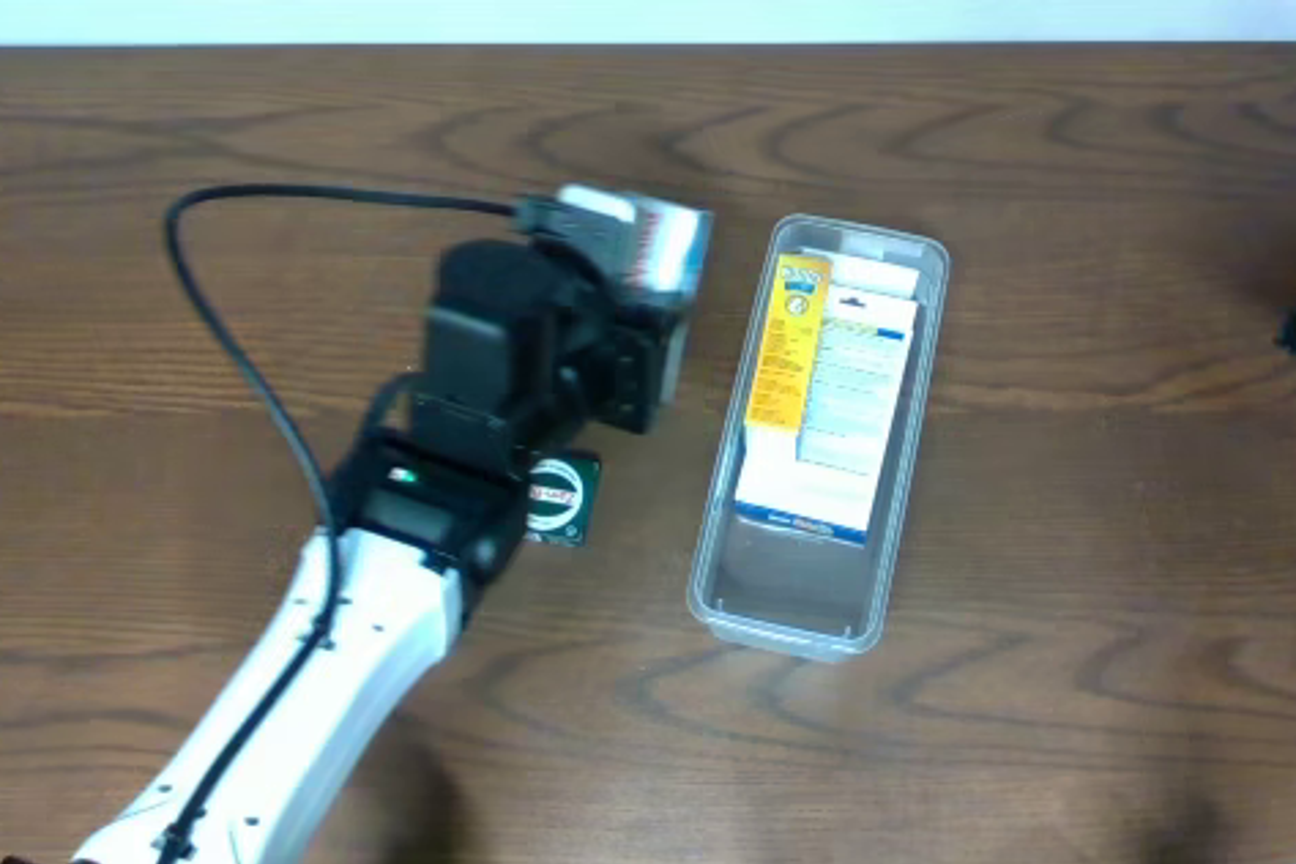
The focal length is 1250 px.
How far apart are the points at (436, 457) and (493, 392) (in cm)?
5.8
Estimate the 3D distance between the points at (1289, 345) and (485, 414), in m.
0.48
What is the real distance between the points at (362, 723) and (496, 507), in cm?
11.3
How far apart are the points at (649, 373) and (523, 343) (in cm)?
11.8
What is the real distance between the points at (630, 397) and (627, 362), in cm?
2.3
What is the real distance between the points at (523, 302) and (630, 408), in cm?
14.7
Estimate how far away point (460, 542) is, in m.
0.54
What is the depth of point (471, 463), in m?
0.59
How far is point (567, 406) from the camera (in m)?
0.65
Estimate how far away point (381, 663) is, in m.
0.51
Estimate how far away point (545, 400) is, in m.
0.63
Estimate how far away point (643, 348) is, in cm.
66.8
